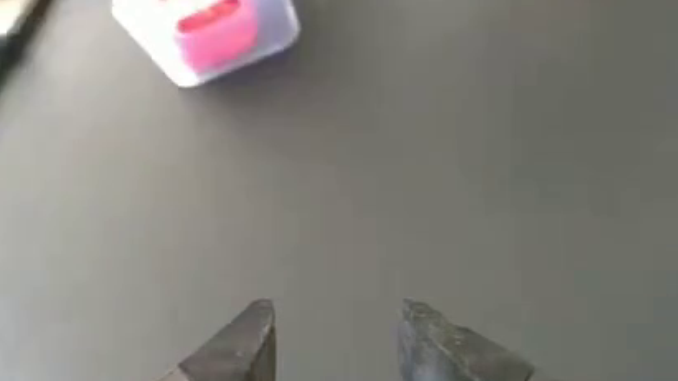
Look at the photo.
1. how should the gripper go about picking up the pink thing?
come down from above with the jaws open and squeeze it gently, taking care not to knock the pale container it seems to sit in.
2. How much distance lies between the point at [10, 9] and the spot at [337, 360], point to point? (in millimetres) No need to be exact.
Roughly 3158mm.
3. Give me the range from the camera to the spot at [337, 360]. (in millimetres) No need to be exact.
Roughly 289mm.
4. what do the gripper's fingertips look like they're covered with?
they look wrapped in a worn, greyish tape or similar material.
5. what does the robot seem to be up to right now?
hard to say, the open gripper isn't holding anything
